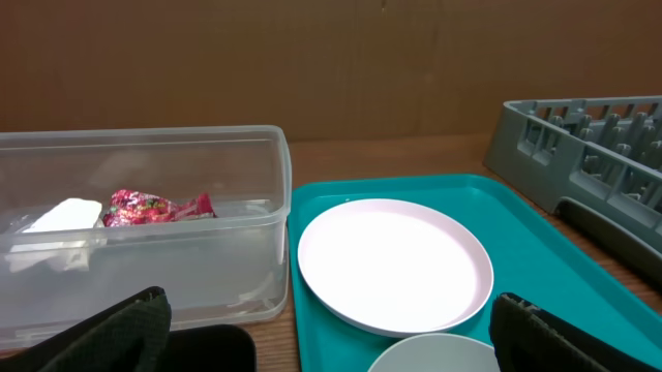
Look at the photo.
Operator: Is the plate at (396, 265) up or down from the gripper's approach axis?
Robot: down
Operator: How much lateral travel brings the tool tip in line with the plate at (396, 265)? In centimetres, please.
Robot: 6.5 cm right
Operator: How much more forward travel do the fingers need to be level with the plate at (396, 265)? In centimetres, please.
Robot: 19.9 cm
